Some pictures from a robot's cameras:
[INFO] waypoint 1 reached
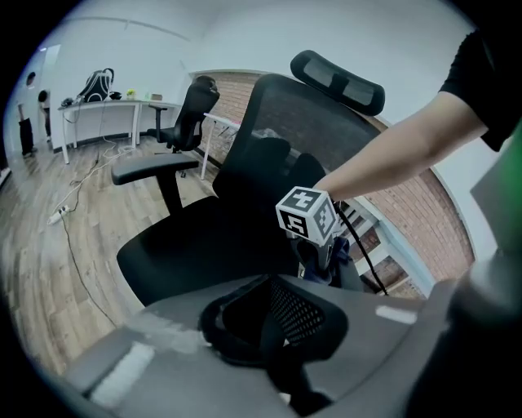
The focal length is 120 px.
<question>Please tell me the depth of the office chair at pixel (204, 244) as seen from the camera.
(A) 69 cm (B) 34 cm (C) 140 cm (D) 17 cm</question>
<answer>B</answer>
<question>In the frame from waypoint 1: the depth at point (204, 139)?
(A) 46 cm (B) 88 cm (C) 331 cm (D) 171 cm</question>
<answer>D</answer>
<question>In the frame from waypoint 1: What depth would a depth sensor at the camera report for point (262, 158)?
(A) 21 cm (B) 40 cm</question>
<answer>B</answer>
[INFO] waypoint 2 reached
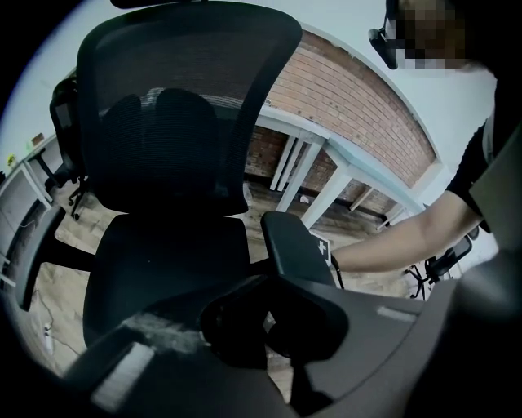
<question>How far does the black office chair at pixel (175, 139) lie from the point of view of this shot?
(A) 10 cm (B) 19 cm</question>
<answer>B</answer>
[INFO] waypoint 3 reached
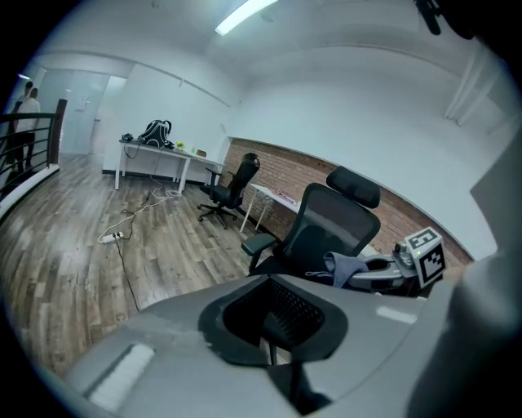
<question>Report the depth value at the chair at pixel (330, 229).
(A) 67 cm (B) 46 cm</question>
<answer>A</answer>
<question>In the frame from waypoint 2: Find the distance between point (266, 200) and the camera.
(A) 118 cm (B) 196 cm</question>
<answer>A</answer>
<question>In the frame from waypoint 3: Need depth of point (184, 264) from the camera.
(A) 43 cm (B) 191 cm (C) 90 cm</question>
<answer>C</answer>
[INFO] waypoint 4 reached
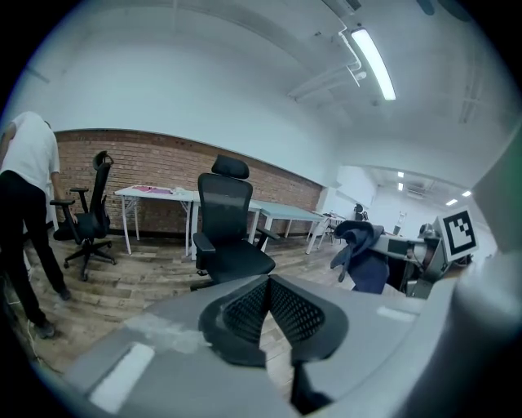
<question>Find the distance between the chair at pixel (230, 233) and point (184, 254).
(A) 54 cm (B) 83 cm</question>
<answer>B</answer>
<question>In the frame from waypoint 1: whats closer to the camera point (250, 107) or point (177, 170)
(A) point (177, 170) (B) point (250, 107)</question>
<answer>A</answer>
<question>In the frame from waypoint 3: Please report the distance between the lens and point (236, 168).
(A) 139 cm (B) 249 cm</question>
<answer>B</answer>
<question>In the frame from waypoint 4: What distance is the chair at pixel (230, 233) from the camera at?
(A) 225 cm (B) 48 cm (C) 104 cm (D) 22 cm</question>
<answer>C</answer>
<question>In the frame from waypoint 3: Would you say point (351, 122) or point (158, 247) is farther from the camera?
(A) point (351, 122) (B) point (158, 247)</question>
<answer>A</answer>
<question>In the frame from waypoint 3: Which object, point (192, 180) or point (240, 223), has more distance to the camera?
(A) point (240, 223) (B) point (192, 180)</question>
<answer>B</answer>
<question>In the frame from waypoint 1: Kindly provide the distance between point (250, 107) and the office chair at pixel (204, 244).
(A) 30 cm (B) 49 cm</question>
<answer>B</answer>
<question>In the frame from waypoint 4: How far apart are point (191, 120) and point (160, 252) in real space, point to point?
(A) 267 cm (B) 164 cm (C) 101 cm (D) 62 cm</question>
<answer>B</answer>
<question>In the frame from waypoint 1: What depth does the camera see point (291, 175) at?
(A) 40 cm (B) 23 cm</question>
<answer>A</answer>
